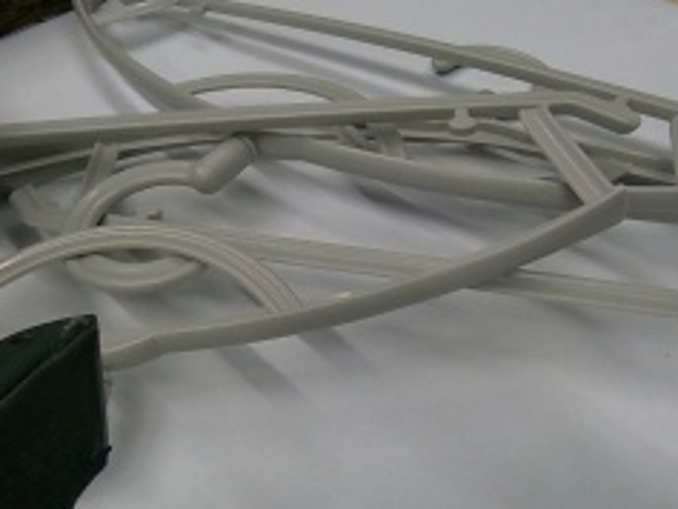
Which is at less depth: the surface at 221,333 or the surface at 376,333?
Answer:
the surface at 221,333
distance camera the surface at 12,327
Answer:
8.7 in
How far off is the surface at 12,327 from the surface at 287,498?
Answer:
4.7 in
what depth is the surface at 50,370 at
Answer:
2.6 in
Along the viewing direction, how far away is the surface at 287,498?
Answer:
6.8 in
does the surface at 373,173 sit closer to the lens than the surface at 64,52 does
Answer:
yes
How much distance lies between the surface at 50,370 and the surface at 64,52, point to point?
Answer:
13.4 in
